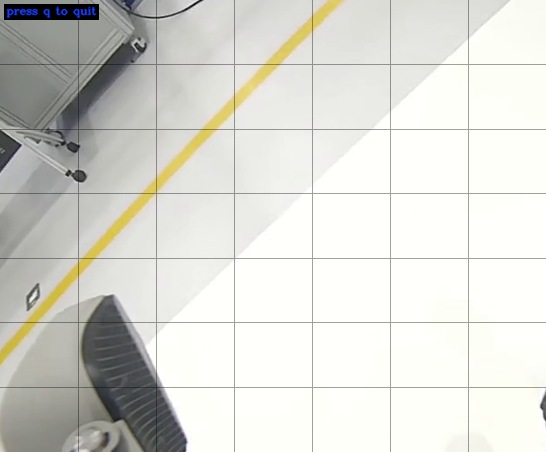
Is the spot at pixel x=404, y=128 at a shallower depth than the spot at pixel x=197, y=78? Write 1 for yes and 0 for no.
1
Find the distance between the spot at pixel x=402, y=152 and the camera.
around 425 mm
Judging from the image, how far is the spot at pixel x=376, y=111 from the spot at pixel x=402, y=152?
around 1151 mm
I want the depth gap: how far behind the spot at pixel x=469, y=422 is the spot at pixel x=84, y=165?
around 2458 mm
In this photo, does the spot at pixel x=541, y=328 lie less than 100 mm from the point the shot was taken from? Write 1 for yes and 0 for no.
0
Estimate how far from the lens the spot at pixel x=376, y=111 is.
around 1509 mm
